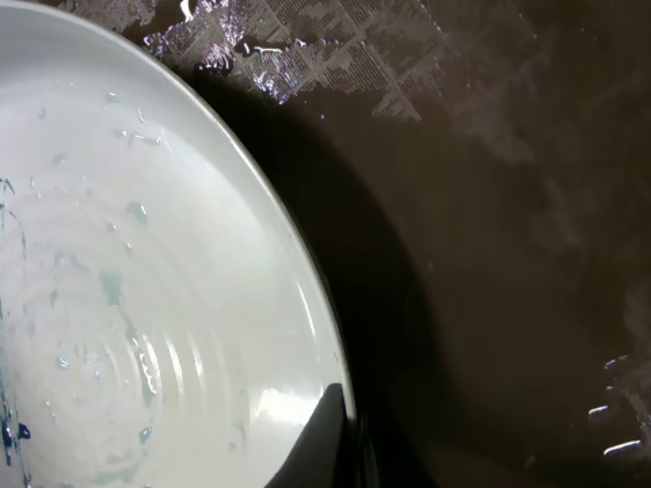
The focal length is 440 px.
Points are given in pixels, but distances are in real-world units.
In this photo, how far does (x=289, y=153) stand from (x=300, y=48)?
0.073 feet

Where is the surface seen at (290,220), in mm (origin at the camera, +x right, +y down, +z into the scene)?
(-7, -5, 95)

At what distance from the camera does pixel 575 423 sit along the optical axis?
0.08 meters

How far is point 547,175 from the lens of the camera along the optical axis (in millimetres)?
80

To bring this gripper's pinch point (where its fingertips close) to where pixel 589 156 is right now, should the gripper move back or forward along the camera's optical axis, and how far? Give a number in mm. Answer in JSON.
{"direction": "back", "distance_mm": 18}

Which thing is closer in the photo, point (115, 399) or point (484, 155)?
point (484, 155)

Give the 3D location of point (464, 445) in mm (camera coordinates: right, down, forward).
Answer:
(30, 44, 93)

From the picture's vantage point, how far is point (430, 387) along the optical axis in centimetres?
9.4

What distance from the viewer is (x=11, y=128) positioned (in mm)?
123

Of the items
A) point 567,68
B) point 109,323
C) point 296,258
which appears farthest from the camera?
point 109,323

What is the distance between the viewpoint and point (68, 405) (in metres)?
0.13

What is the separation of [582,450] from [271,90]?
9.9cm

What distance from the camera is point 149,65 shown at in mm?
102

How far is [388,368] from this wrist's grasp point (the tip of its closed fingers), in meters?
0.01

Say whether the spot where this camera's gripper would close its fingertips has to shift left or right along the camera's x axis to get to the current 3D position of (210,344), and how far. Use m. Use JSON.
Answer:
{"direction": "left", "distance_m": 0.034}

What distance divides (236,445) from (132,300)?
45 mm

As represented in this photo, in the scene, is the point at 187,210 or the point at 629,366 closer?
the point at 629,366

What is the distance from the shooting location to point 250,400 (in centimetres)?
10.7

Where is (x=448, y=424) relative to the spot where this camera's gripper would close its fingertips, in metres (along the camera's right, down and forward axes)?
(0.021, 0.005, -0.001)

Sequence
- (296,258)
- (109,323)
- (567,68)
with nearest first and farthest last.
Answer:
(567,68) < (296,258) < (109,323)

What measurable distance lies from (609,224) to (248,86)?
0.260ft

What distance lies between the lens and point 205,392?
11.2 centimetres

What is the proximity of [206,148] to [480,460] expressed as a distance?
91mm

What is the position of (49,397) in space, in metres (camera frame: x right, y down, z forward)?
(-0.080, 0.045, 0.133)

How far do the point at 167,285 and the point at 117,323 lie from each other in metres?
0.02

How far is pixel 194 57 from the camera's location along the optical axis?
104 millimetres
